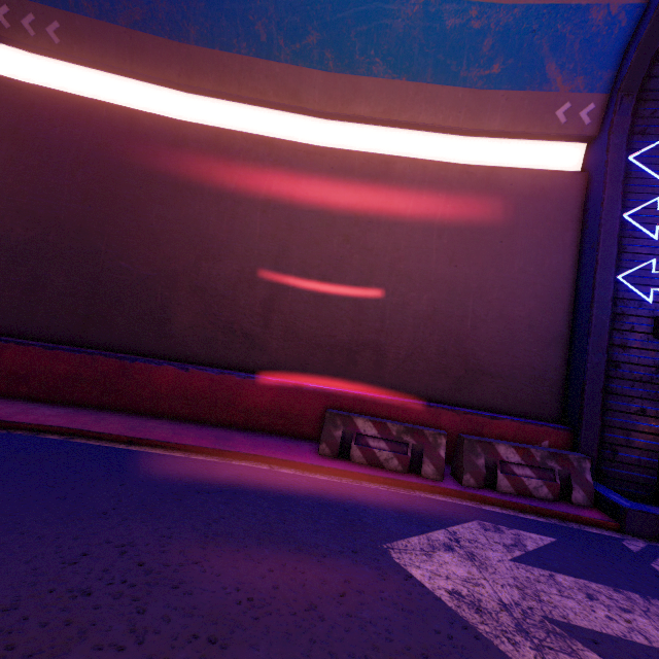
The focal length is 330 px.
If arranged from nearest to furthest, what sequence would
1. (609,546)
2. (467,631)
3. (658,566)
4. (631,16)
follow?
(467,631)
(658,566)
(609,546)
(631,16)

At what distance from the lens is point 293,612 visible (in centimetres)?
281

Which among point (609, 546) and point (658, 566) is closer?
point (658, 566)

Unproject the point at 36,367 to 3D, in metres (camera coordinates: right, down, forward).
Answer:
(-6.65, 0.85, 7.48)

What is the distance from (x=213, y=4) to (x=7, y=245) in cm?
764

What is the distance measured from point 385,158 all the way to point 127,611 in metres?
9.71

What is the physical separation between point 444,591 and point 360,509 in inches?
67.2

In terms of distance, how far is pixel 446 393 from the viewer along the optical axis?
8289 millimetres

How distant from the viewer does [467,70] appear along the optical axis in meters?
8.09

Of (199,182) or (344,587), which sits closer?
(344,587)

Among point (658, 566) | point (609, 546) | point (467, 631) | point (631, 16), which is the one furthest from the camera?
point (631, 16)

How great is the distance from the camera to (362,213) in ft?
28.8

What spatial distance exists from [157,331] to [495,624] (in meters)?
8.45

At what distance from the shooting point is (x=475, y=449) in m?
6.44

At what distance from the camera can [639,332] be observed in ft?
23.8

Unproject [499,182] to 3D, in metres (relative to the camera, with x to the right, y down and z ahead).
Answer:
(4.43, -3.81, 8.56)

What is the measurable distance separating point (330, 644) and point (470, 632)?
1292mm

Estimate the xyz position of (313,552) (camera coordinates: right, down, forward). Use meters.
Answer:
(-0.18, 2.50, 3.69)

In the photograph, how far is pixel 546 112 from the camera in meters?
8.12

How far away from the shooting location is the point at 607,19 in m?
7.12

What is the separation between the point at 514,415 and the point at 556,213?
519 centimetres

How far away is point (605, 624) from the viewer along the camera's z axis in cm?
327

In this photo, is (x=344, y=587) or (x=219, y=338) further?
(x=219, y=338)
